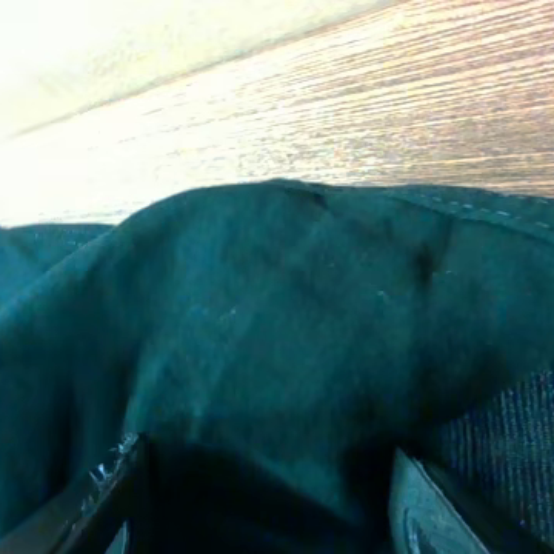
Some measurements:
Q: Determine the lateral and vertical displacement of the end effector required to align it with the dark cloth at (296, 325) in the end effector's frame. A rough figure will do.
A: right: 3 millimetres, then up: 21 millimetres
Q: How far away along the pointing direction is the dark cloth from the gripper fingertips? A rough figure will do.
A: approximately 14 millimetres
